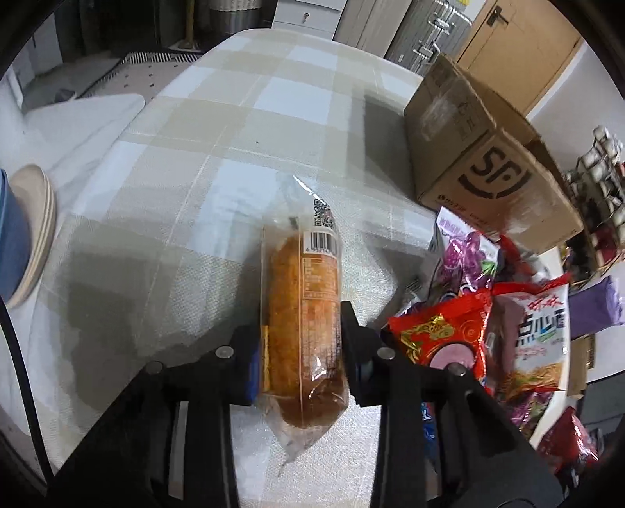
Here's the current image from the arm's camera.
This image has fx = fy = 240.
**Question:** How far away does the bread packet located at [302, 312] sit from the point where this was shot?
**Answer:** It's roughly 88 mm from the lens.

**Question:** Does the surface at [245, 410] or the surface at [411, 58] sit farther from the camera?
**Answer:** I'd go with the surface at [411, 58].

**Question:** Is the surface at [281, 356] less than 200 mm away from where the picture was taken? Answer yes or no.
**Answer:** yes

